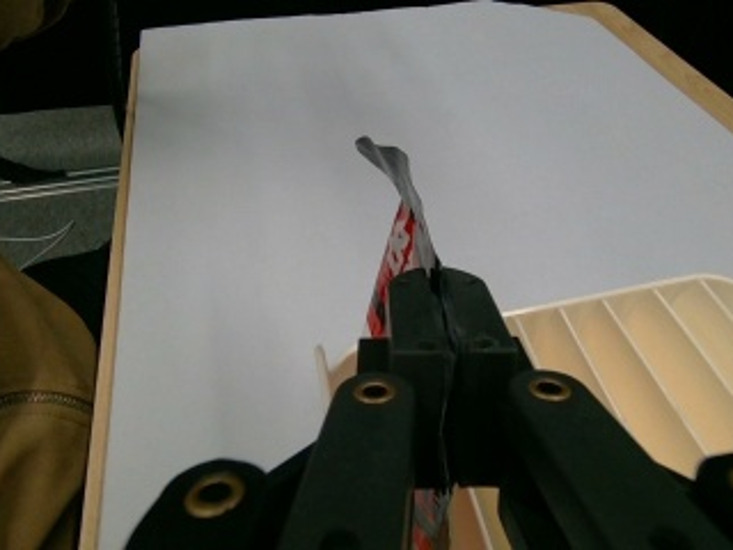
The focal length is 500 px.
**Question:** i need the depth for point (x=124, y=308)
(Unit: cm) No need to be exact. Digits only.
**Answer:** 31

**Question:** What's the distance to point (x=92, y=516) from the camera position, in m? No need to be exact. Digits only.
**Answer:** 0.24

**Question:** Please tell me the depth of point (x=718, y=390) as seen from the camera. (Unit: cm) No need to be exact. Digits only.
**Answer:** 21

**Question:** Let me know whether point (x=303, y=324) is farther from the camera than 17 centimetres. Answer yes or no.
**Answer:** yes

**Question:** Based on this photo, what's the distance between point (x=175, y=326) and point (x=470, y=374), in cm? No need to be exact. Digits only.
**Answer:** 26

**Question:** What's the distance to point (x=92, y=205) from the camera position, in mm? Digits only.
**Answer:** 1311

